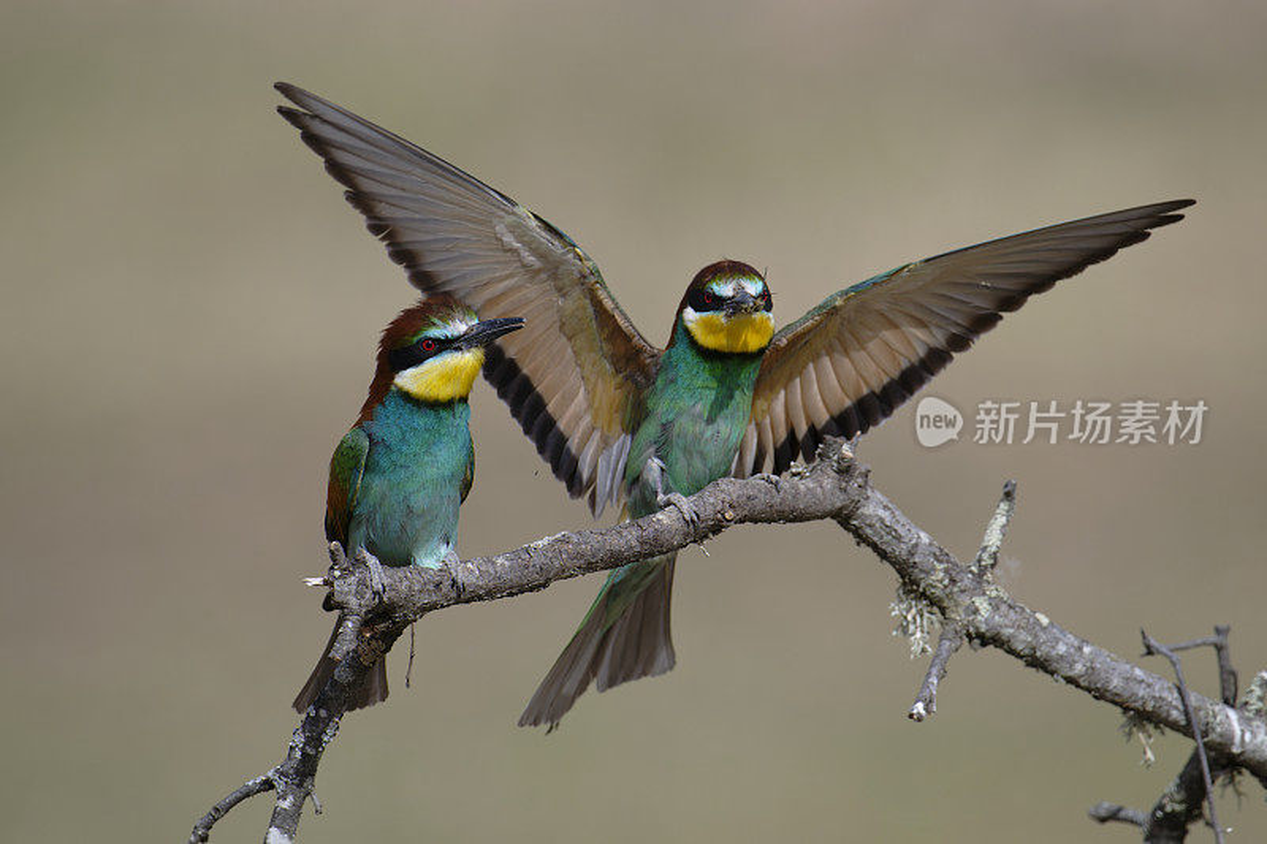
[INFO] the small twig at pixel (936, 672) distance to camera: 877 mm
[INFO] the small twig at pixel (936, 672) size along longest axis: 43 mm
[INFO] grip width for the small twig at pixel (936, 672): 7 mm
